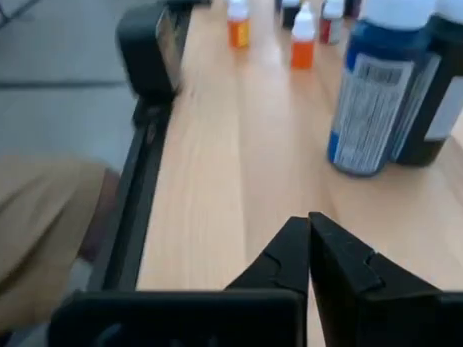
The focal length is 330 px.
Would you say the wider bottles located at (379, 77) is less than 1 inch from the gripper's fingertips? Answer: No.
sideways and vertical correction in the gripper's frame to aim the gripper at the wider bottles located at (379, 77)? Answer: Right 1.4 inches, up 1.7 inches.
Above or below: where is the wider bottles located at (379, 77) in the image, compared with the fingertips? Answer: Above.
